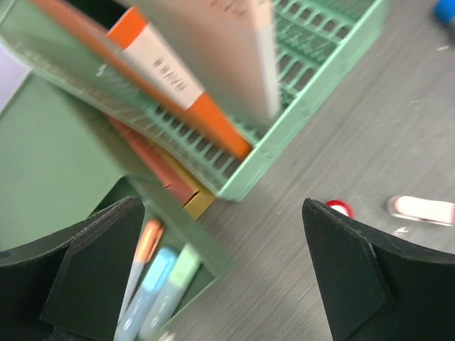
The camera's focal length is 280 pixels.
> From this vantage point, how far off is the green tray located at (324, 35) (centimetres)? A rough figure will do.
~35 centimeters
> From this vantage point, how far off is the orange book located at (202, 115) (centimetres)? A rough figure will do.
~25 centimeters
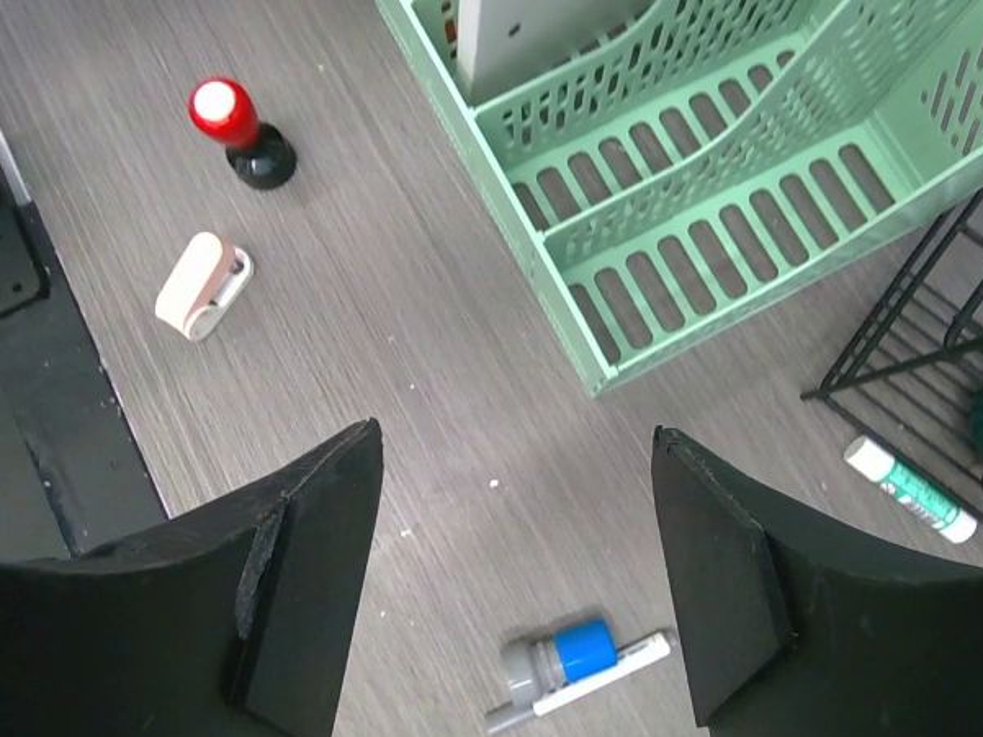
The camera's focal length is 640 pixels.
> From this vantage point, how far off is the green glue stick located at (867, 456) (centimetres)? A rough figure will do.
~38 centimeters
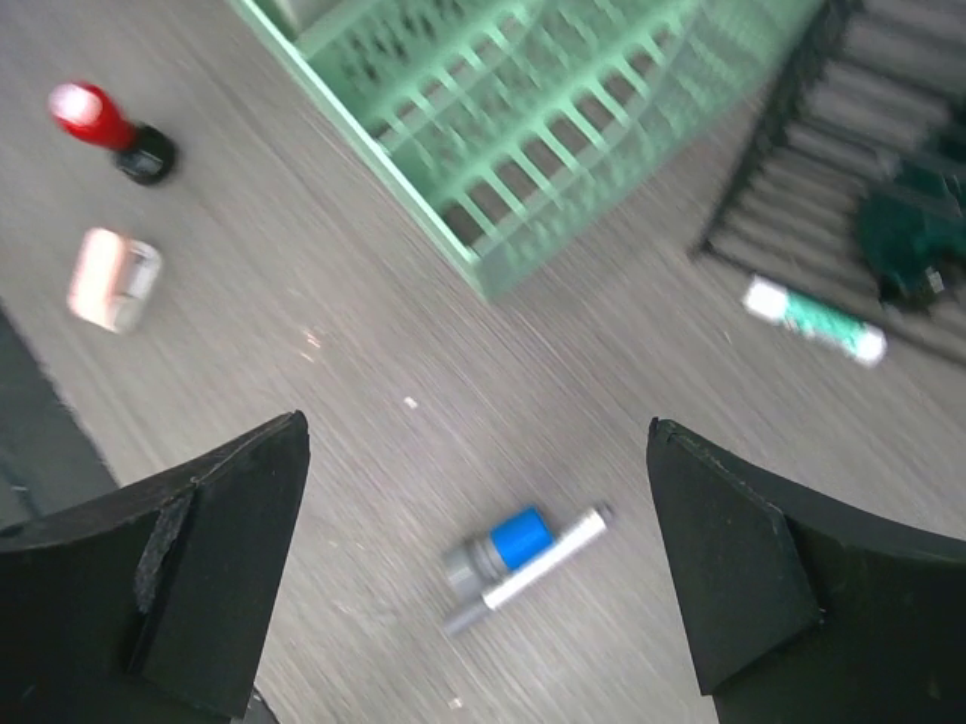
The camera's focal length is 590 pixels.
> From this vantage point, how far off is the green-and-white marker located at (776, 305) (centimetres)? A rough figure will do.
~35 centimeters
